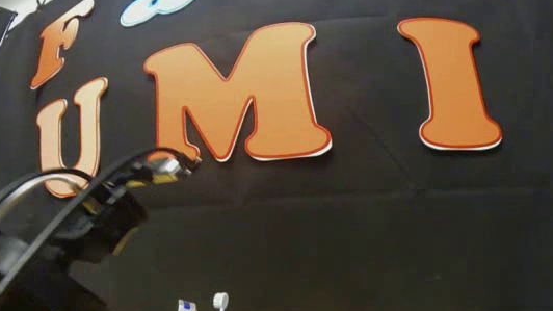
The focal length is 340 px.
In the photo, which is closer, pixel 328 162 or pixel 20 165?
pixel 328 162

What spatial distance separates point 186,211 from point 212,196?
63 mm

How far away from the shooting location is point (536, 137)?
1.501 ft

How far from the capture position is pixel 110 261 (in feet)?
2.05

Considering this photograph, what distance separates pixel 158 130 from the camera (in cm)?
61.8

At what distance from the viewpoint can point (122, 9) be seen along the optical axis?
0.72 m

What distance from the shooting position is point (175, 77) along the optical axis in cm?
62.1

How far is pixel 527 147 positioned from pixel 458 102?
0.15 metres

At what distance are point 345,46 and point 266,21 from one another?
0.529 feet

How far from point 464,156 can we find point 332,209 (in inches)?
9.62

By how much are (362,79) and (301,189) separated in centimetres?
23.6

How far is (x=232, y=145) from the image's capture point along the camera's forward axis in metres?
0.58

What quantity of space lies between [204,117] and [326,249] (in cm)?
33.9

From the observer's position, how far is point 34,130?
29.33 inches

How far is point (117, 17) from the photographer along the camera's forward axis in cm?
71.5

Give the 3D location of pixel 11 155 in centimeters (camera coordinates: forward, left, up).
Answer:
(74.3, 74.7, 6.4)

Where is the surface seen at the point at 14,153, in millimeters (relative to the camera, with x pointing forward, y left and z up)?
(744, 739, 70)

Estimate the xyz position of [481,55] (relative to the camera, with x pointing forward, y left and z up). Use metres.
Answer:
(0.499, -0.359, 0.233)

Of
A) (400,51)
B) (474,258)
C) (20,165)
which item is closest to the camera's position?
(474,258)

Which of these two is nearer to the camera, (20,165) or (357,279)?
(357,279)

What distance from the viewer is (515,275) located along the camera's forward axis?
17.35 inches

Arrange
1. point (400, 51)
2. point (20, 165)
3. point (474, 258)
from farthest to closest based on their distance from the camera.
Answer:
point (20, 165)
point (400, 51)
point (474, 258)

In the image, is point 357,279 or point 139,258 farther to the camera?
point 139,258
